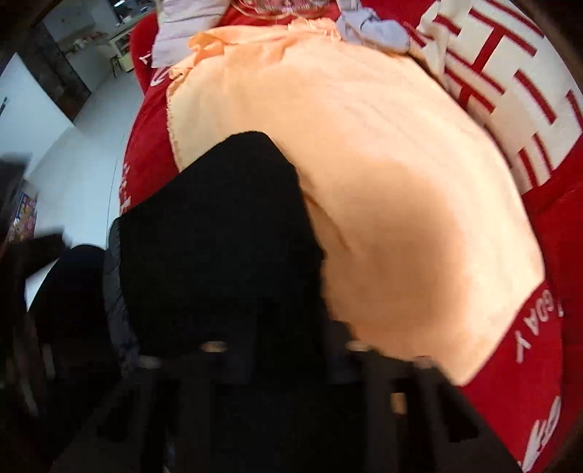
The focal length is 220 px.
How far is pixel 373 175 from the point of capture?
6.01 inches

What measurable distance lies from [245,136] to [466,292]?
0.206 meters

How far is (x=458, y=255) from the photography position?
132mm

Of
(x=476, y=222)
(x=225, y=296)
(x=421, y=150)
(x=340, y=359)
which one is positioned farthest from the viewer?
(x=421, y=150)

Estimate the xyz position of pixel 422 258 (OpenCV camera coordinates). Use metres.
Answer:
(0.093, 0.007, 0.132)

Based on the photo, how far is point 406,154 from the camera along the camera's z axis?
0.159 meters

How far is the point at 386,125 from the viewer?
16.8 centimetres

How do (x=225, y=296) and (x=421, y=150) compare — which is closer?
(x=225, y=296)

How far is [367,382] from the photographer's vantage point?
6.6 cm

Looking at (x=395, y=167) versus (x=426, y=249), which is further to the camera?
(x=395, y=167)

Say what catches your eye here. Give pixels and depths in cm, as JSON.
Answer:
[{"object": "peach cloth", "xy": [400, 189], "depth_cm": 14.9}]

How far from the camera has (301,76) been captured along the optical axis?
0.194 meters

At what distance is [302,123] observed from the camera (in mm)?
173

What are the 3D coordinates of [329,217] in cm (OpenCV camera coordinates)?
(2.9, -2.1, 14.5)

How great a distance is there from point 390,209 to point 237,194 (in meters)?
0.104

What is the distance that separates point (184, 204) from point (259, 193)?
52 mm

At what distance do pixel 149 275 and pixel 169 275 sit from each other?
1.6 centimetres

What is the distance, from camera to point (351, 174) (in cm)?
15.4
